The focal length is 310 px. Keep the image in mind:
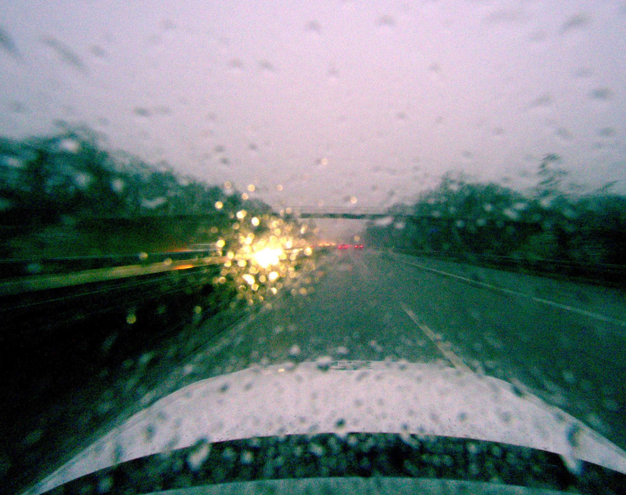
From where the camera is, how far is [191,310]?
272 inches

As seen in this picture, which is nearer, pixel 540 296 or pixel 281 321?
pixel 281 321

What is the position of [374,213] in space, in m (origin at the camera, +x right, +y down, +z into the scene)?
(8.47, -4.59, 41.68)

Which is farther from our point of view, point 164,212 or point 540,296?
point 164,212

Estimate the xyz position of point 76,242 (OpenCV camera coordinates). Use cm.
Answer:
(-2475, -55, 3571)

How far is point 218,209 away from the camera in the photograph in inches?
1729

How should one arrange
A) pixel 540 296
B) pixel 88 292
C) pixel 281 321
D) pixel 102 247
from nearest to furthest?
pixel 88 292
pixel 281 321
pixel 540 296
pixel 102 247

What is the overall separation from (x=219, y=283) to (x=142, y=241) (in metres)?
39.5

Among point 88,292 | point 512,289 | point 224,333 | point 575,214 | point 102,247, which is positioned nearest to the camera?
point 88,292

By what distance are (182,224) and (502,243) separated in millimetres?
45523

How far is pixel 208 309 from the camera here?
23.4ft

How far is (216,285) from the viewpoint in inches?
404

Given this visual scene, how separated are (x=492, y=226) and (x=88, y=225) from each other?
54313 mm

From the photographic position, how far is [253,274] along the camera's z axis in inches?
559

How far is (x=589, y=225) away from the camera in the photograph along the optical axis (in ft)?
123

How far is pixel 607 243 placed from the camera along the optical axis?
34787 millimetres

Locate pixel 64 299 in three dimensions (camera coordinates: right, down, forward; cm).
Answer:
(-338, 70, 467)

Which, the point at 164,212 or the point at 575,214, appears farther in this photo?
the point at 164,212

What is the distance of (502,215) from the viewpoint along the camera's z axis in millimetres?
39942

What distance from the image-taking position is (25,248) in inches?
1566

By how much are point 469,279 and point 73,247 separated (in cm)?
3890

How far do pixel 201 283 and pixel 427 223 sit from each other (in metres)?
37.8

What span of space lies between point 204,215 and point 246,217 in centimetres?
559
